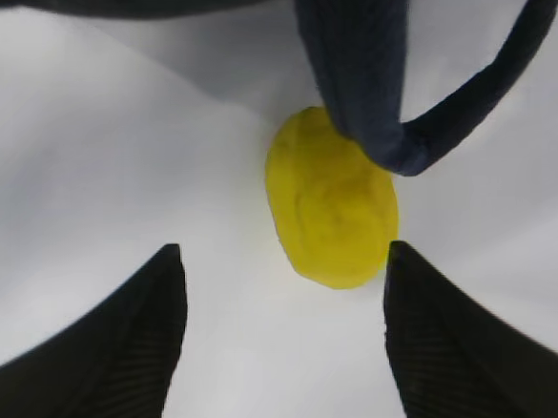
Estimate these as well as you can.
* **the close-up lemon at (332, 204) left or right of hand:** Right
* **forward TCP travel left to the close-up lemon at (332, 204):** 0.055 m
